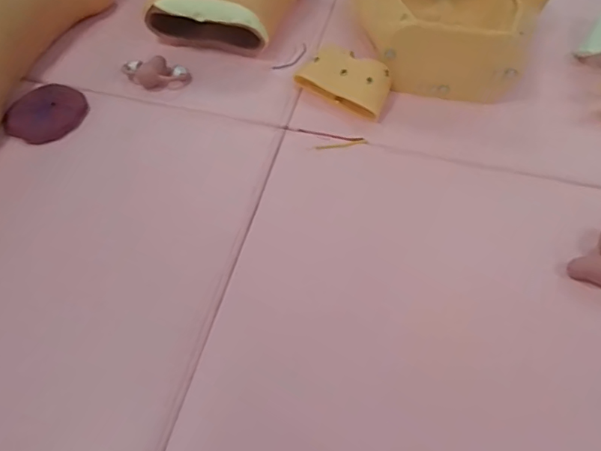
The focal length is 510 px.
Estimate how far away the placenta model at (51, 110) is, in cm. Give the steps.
Edge pixels: (11, 136), (80, 91)
True size ≈ 15.1 cm
Apparent size = √((80 - 11)² + (136 - 91)²) = 82 px
Distance = focal length · true size / apparent size = 510 · 15.1 / 82 = 93.9 cm
